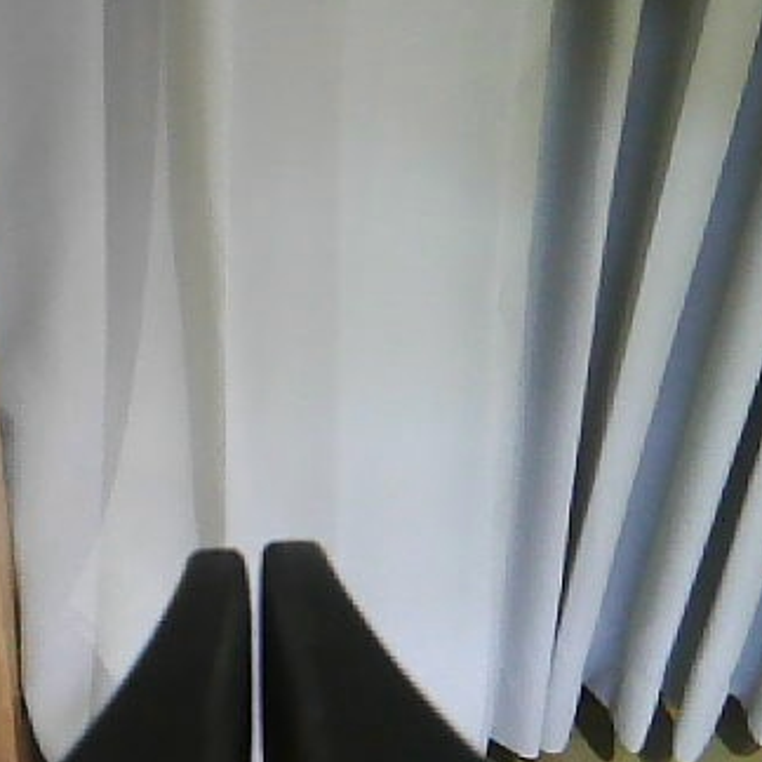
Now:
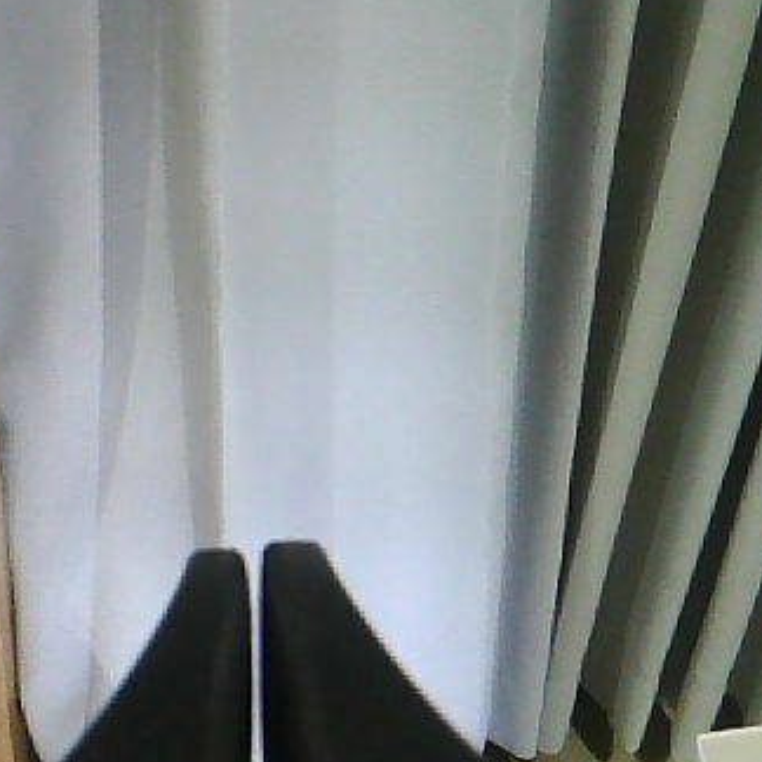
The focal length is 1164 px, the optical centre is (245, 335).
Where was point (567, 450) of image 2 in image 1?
[571, 450]
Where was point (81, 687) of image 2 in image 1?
[84, 686]
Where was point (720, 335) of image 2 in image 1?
[724, 335]
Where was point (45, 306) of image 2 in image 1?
[49, 306]
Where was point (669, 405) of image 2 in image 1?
[672, 405]
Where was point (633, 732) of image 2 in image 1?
[637, 731]
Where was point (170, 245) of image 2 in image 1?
[174, 245]
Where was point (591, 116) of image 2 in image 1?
[595, 116]
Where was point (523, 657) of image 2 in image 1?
[526, 657]
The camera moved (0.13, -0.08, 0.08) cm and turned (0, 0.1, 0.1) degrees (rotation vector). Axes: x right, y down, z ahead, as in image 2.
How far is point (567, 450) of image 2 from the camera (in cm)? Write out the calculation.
Same point in image 1: (571, 450)
Lens distortion: small
Without the rotation = (571, 450) rotated by (0, -0.1, -0.1) degrees = (569, 449)
Disparity in x = 569 - 567 = 2 px, too small to triangulate
Estimated depth ≈ 104.0 cm
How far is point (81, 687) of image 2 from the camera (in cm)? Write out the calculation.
Same point in image 1: (84, 686)
Lens distortion: small
Without the rotation = (84, 686) rotated by (0, -0.1, -0.1) degrees = (83, 686)
Disparity in x = 83 - 81 = 2 px, too small to triangulate
Estimated depth ≈ 94.9 cm
